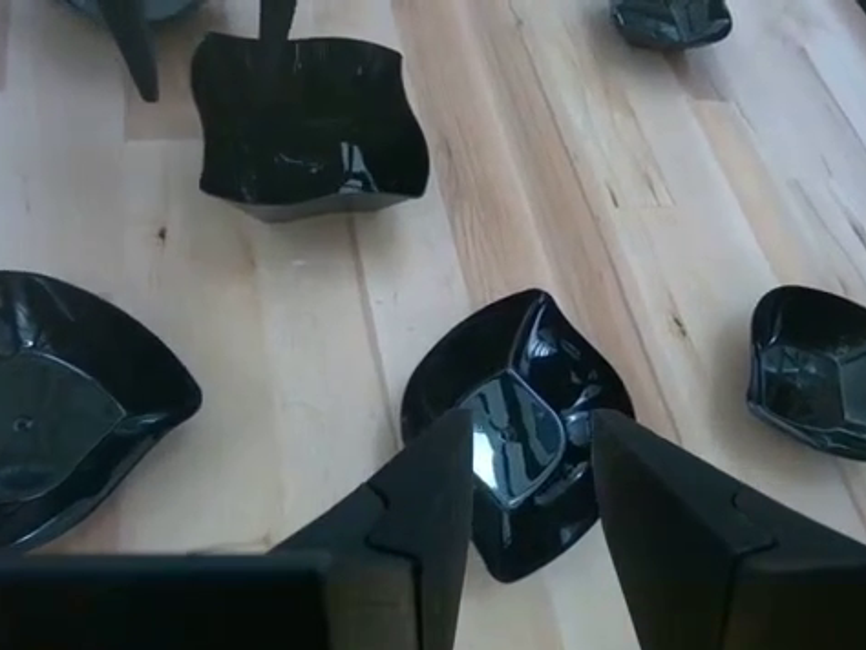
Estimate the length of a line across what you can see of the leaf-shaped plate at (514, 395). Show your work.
Real span ≈ 9.1 cm
Edges: (458, 324), (588, 529)
Apparent span = √((588 - 458)² + (529 - 324)²) = 243 px
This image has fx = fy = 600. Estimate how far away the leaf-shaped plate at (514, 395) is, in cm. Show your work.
Depth = focal length × real span / apparent span = 600 × 9.1 / 243 = 22.5 cm
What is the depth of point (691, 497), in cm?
7.1
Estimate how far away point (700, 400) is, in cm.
27.5
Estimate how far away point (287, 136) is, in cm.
24.0
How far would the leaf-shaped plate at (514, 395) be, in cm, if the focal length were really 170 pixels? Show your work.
Depth = focal length × real span / apparent span = 170 × 9.1 / 243 = 6.4 cm
